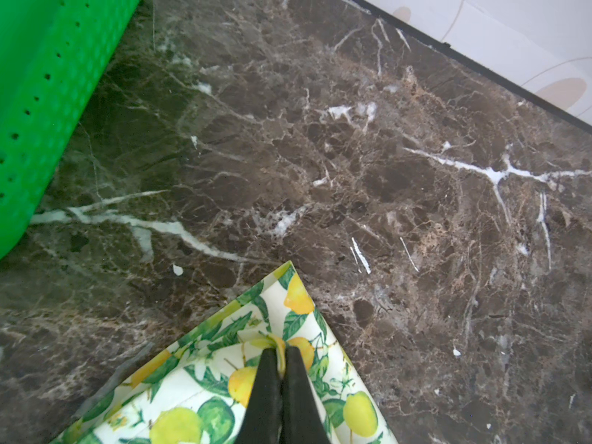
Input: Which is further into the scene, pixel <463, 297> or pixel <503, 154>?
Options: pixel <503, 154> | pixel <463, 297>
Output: pixel <503, 154>
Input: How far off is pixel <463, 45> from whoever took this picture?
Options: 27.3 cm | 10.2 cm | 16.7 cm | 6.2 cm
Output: 27.3 cm
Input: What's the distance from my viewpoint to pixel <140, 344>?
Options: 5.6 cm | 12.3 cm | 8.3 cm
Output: 12.3 cm
